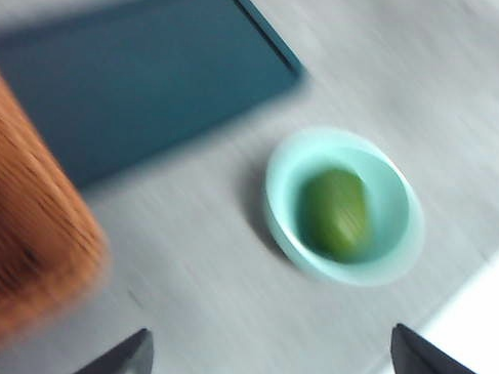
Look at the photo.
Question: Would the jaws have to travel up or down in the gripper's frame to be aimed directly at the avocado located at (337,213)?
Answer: Move the gripper down.

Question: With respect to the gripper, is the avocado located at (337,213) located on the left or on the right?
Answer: That's right.

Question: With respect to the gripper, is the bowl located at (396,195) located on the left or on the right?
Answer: That's right.

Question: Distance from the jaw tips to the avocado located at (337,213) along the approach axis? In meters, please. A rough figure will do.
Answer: That'd be 0.23 meters.

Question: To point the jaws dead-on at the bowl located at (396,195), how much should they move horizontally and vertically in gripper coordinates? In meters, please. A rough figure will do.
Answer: Move the gripper 0.10 meters to the right and 0.04 meters down.

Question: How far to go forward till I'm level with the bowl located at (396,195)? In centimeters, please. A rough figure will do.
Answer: The bowl located at (396,195) is 26 centimeters ahead.

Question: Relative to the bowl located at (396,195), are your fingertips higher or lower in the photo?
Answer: In the photo, the fingertips appear lower than the bowl located at (396,195).

